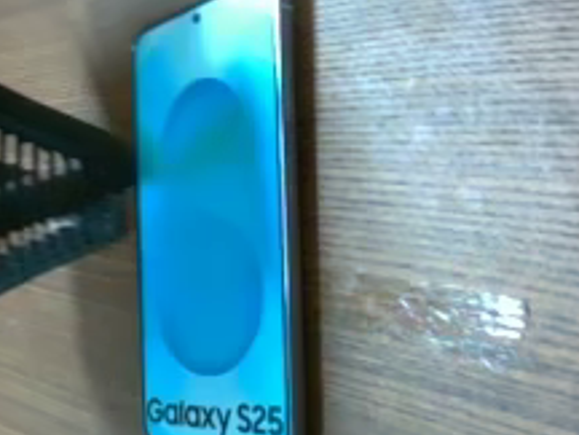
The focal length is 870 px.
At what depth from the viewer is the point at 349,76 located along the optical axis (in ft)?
0.840

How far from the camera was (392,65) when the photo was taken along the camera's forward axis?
247mm

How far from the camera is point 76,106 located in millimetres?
347

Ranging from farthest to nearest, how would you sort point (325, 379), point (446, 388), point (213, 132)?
point (213, 132)
point (325, 379)
point (446, 388)

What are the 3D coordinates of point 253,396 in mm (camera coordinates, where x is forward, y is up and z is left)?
(257, -53, 11)

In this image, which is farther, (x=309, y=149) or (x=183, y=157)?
(x=183, y=157)

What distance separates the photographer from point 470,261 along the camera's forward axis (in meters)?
0.226

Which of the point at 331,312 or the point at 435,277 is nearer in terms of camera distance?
the point at 435,277

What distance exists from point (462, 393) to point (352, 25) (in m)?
0.105

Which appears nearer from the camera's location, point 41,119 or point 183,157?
point 41,119

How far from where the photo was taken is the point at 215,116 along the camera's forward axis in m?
0.278

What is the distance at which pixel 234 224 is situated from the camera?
268 millimetres

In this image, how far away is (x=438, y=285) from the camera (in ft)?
0.761

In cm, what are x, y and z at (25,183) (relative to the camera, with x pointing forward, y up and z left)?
(24.7, 1.0, 7.7)

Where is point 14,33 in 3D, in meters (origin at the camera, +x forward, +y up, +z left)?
(0.384, 0.083, 0.123)

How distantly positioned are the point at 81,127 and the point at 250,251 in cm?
6.2

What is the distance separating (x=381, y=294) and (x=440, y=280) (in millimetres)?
18

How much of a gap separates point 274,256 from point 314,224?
0.015m

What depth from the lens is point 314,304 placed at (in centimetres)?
25.8

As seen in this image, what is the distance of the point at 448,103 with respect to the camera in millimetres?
234

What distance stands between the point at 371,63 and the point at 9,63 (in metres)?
0.202

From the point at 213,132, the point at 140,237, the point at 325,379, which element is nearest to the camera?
the point at 325,379
